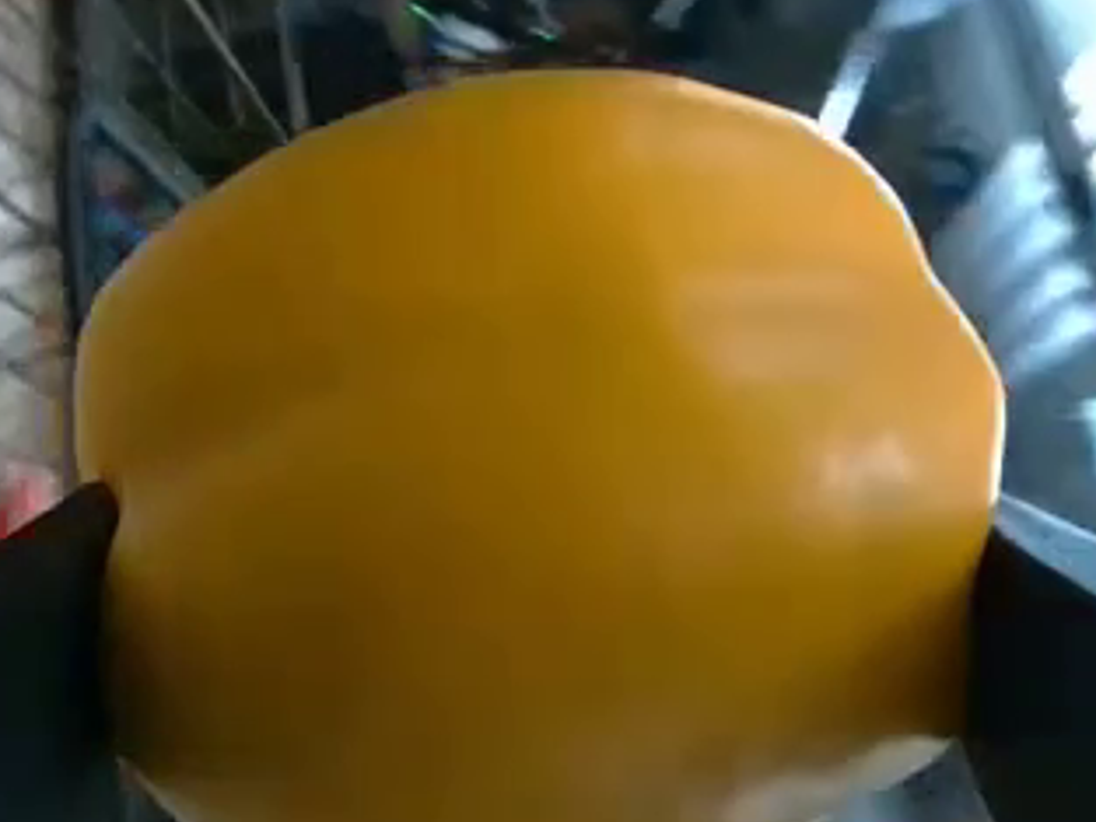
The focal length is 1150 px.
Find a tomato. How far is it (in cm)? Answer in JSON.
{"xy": [537, 393], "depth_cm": 8.2}
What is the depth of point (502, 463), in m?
0.081
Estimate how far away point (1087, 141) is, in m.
3.285
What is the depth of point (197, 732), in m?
0.086
